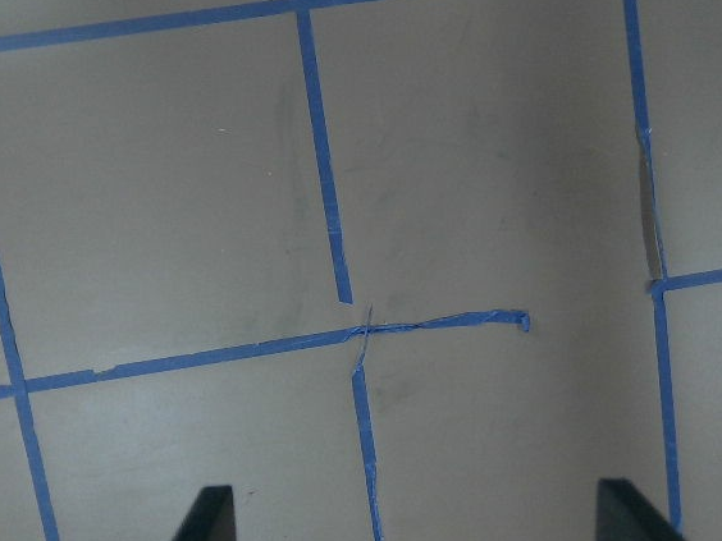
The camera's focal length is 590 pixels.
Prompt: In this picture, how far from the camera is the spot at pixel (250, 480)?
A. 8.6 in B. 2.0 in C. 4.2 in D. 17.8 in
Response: D

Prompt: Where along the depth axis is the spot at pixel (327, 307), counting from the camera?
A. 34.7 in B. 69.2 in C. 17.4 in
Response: C

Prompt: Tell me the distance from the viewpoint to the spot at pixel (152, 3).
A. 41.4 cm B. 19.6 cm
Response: A

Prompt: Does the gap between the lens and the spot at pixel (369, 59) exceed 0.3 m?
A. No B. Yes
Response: B

